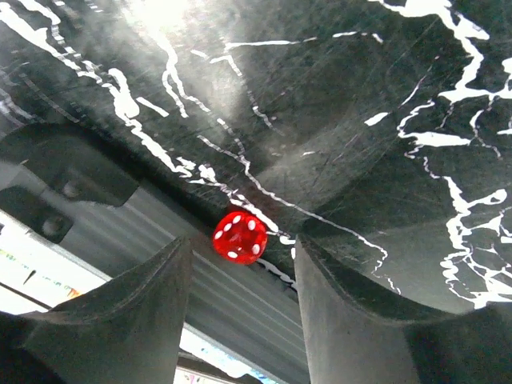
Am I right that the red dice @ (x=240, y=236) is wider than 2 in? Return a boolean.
false

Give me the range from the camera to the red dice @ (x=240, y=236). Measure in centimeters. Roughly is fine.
Approximately 15 cm.

